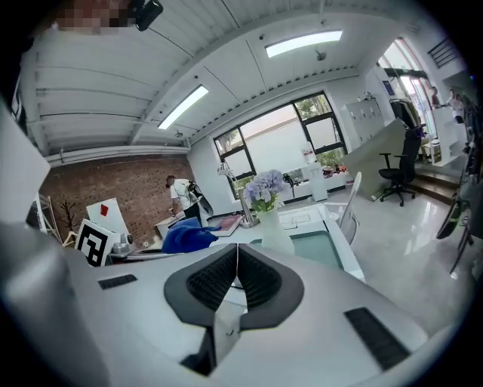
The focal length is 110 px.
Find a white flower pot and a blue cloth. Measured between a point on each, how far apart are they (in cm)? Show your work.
White flower pot: pixel (275, 238), depth ≈ 31.8 cm
Blue cloth: pixel (186, 236), depth ≈ 18.3 cm
Difference across the image ≈ 20.9 cm
Depth difference = 31.8 - 18.3 = 13.5 cm
Straight-line distance = √(difference across the image² + depth difference²) = √(20.9² + 13.5²) = 24.9 cm
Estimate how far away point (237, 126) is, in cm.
320.8
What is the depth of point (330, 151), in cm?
246.5
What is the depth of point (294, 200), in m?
2.800
